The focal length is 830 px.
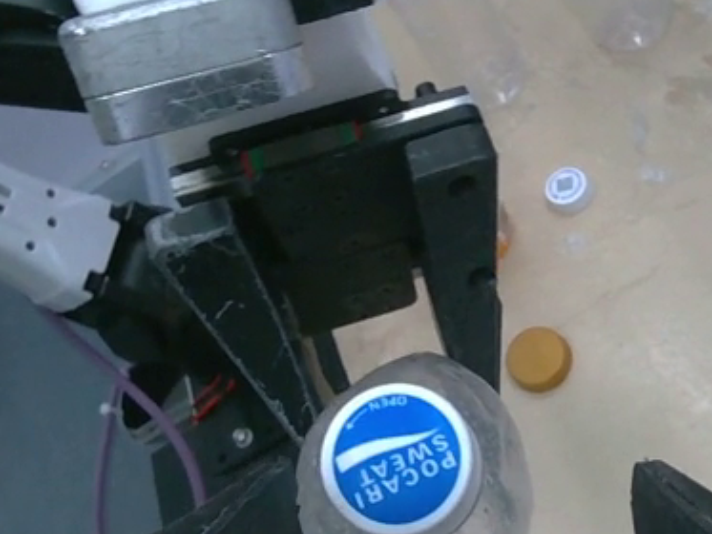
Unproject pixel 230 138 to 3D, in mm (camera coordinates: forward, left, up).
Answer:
(215, 31, 32)

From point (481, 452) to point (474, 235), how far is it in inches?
3.05

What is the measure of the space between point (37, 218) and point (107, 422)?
0.23 metres

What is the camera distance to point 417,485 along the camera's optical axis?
153mm

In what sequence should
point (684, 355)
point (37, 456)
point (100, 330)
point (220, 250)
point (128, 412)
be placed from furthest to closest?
point (37, 456), point (128, 412), point (100, 330), point (684, 355), point (220, 250)

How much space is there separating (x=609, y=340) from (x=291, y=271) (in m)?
0.30

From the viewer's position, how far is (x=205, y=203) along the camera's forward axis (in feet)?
0.72

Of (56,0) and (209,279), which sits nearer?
(209,279)

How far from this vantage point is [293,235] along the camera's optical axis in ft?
0.77

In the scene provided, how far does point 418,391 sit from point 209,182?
0.09 m

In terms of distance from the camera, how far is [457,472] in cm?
15.3

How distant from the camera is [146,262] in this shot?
535 millimetres

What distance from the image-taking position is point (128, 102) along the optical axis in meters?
0.16

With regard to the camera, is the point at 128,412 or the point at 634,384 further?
the point at 128,412

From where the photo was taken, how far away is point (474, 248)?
0.22 meters

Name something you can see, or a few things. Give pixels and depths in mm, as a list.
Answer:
- blue-and-white cap [401,460]: 155 mm

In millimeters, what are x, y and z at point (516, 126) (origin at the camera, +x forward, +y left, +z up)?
(609, -120, 104)

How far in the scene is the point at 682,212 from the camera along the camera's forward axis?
0.50m
